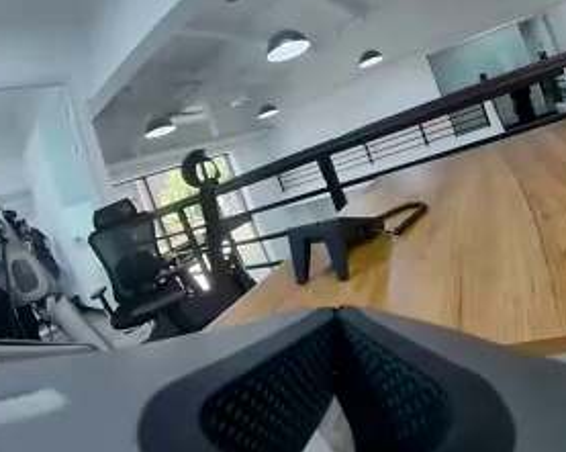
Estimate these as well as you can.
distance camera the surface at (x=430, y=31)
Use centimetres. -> Around 406.5 cm
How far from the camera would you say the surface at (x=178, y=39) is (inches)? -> Around 148.9 in
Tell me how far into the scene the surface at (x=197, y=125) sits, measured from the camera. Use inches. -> Around 214.1 in
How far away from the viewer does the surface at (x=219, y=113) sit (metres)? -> Around 5.561 m
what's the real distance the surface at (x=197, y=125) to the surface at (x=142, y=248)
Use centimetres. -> Around 370.4 cm
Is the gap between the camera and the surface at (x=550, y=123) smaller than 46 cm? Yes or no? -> No
